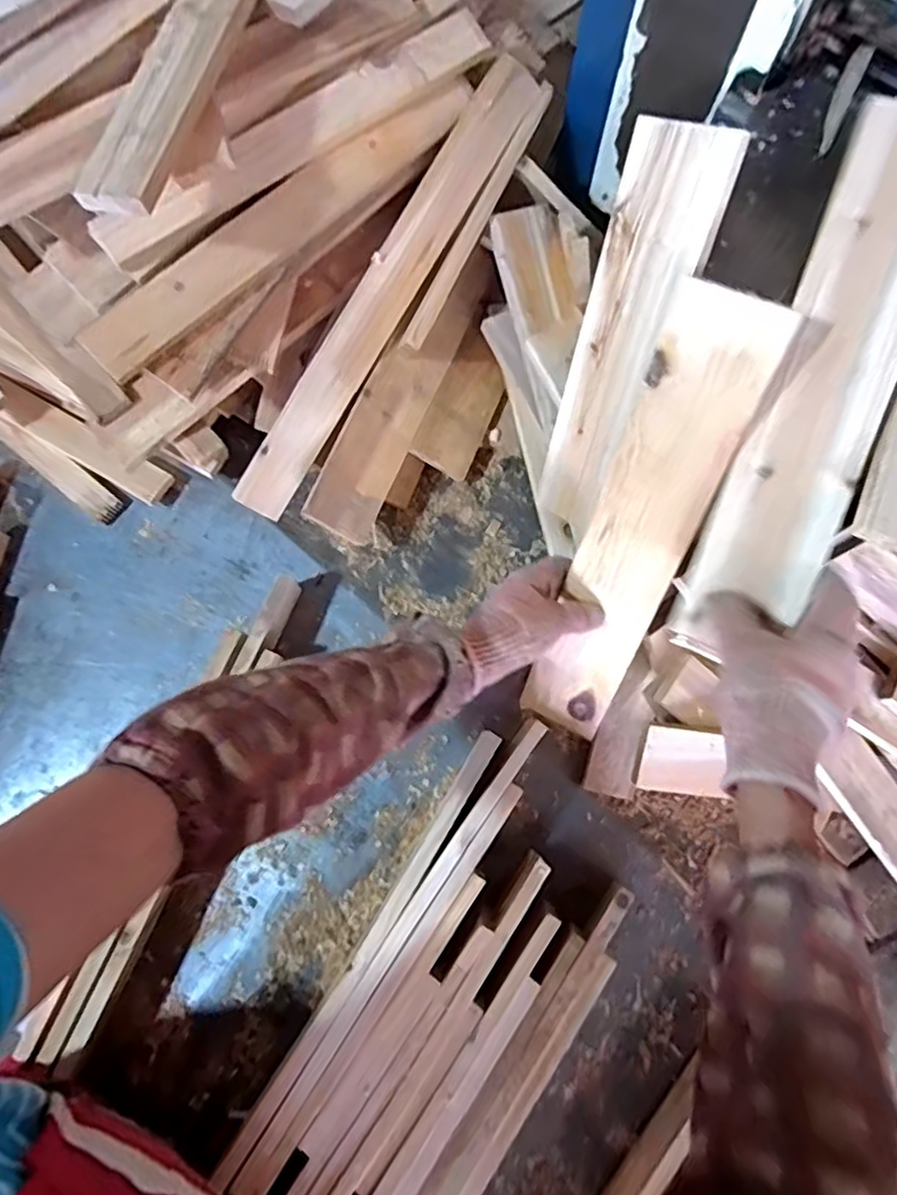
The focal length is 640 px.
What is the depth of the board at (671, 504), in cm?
52.4
